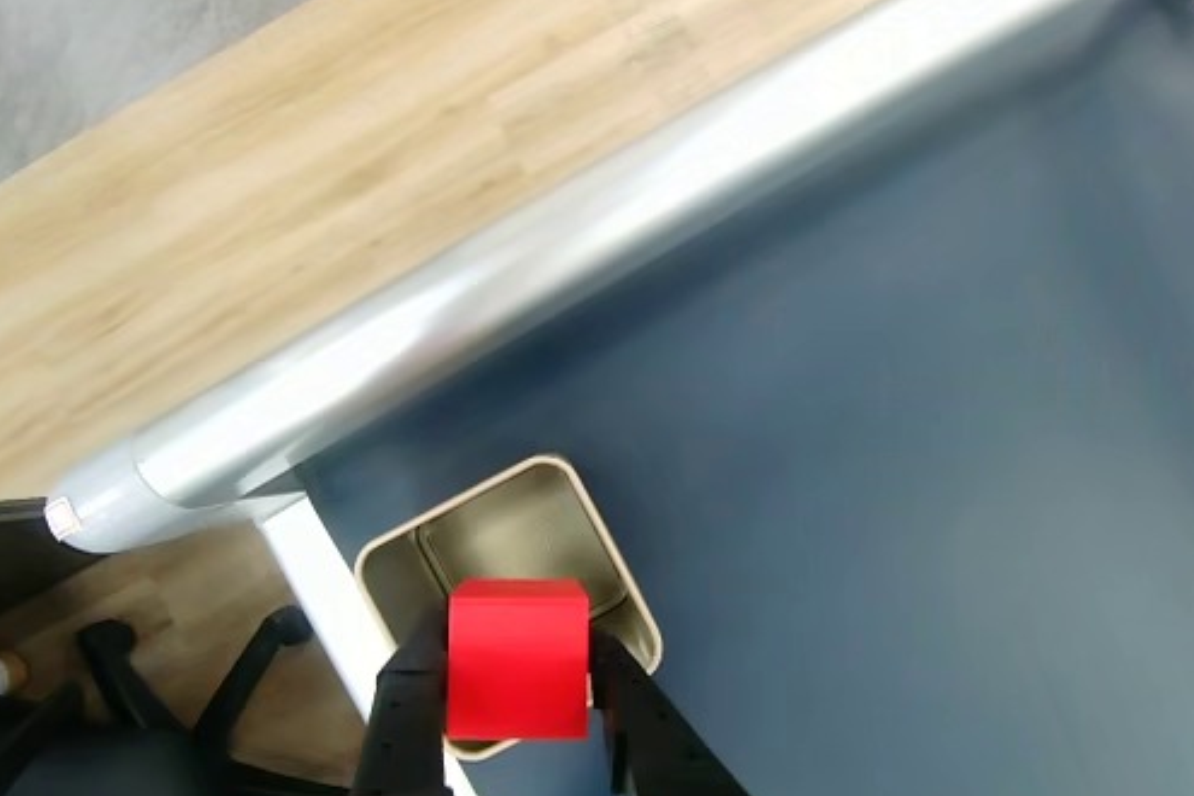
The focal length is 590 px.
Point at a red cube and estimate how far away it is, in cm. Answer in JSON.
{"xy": [514, 628], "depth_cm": 13.9}
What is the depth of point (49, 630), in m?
1.056
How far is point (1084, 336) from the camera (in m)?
0.228
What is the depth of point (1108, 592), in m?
0.233
